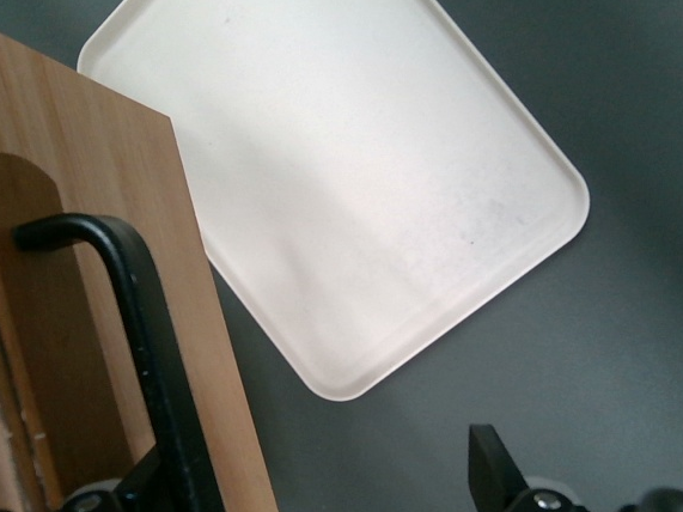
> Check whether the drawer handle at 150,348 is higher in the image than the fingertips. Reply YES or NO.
YES.
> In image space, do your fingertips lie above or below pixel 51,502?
Above.
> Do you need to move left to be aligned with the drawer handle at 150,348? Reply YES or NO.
YES.
